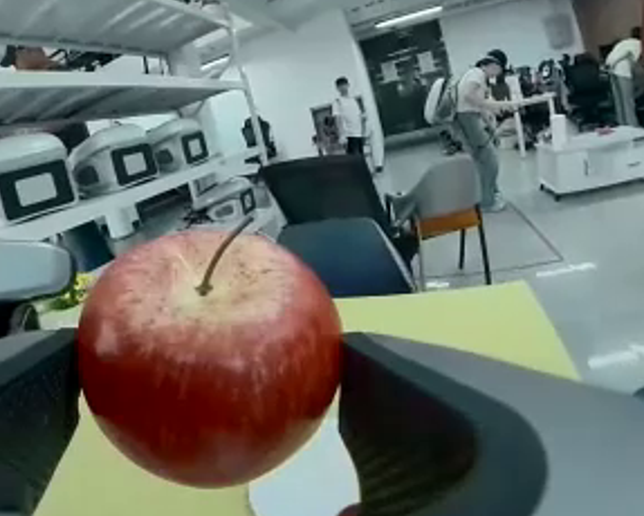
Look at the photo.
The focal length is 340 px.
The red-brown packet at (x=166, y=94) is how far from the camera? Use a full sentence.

I can't see the red-brown packet here.

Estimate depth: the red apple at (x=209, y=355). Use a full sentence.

Along the camera's viewing axis, the red apple at (x=209, y=355) is 5.7 cm out.

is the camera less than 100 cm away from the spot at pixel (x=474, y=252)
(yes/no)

no

